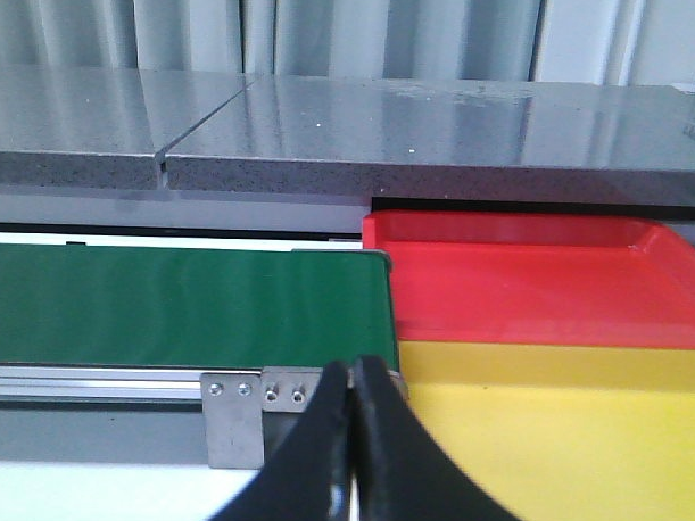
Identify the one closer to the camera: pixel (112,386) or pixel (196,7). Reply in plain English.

Of pixel (112,386) and pixel (196,7), the shallower in depth is pixel (112,386).

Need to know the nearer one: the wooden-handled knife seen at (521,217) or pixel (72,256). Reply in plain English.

This photo doesn't show any wooden-handled knife.

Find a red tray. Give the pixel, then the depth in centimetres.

(536,280), 54.9cm

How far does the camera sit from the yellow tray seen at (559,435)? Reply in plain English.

The yellow tray seen at (559,435) appears at a camera distance of 36.2cm.

